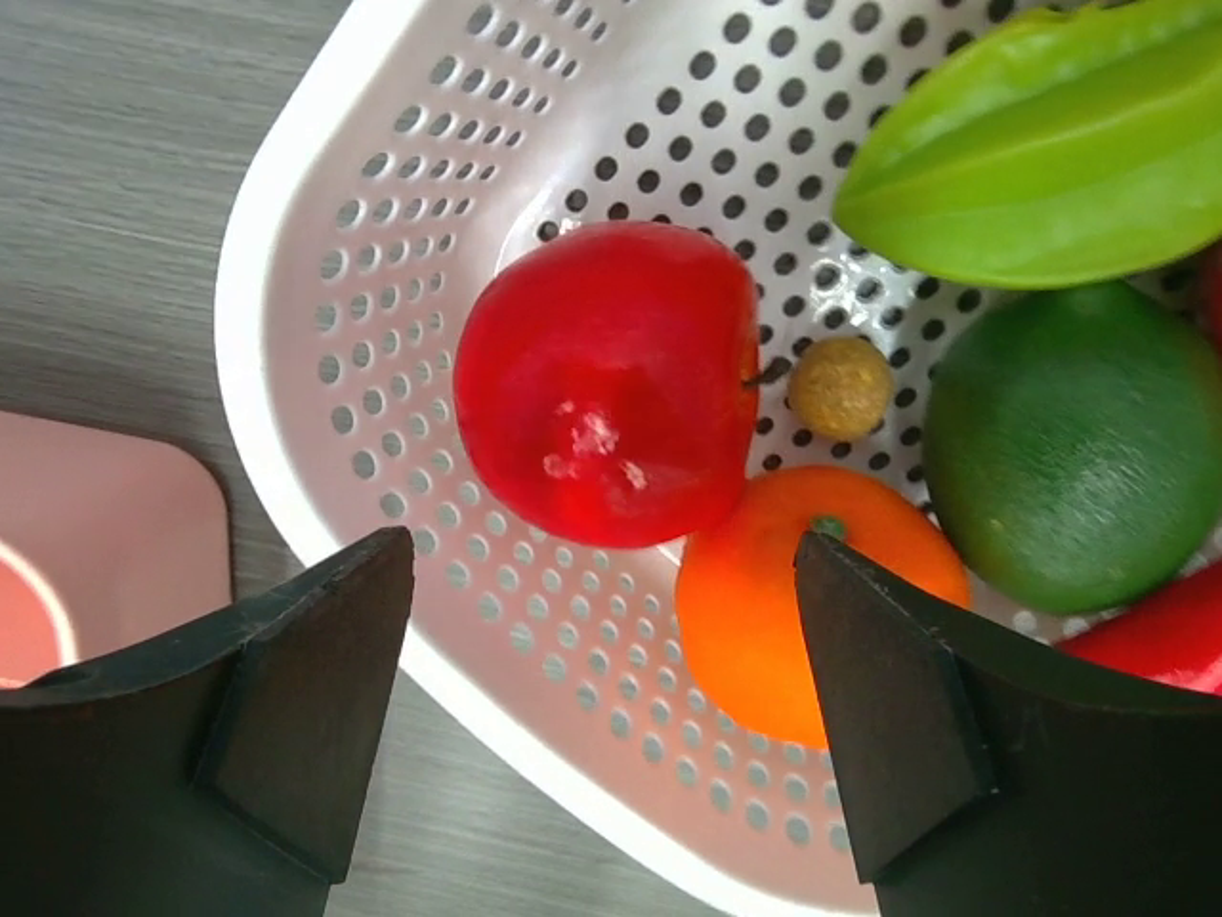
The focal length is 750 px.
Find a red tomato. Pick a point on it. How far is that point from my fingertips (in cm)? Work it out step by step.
Where the fingertips would meet: pixel (599, 548), depth ≈ 14.9 cm
Red tomato: pixel (608, 383), depth ≈ 14.9 cm
Ahead = object depth - fingertip depth = 14.9 - 14.9 = 0.0 cm
Right of the fingertips ≈ 0.2 cm
Down from the fingertips ≈ -3.3 cm
Straight-line distance = sqrt(ahead^2 + right^2 + down^2) = sqrt(0.0^2 + 0.2^2 + (-3.3)^2) = 3.3 cm
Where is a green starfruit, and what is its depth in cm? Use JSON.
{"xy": [1049, 153], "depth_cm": 15.0}
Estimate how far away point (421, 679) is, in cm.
17.1
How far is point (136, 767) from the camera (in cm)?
6.5
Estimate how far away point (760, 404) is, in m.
0.224
